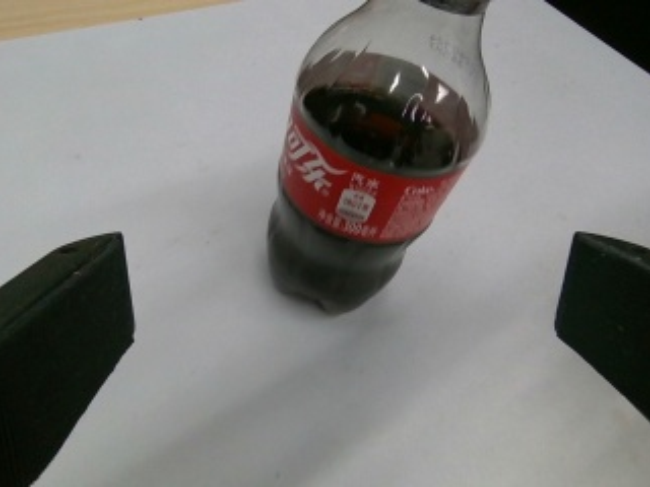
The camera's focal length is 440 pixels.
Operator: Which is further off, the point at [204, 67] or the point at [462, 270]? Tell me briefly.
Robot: That would be the point at [204, 67].
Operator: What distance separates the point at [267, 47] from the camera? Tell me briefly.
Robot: It's roughly 31.3 cm from the lens.
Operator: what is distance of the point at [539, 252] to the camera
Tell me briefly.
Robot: That's 25.7 cm.
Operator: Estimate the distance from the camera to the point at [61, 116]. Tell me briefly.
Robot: 23.9 cm, roughly.
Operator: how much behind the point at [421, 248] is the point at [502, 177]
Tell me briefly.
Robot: 4.8 cm farther.
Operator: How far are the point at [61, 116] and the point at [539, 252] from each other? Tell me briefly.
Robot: 28.1 cm or so.
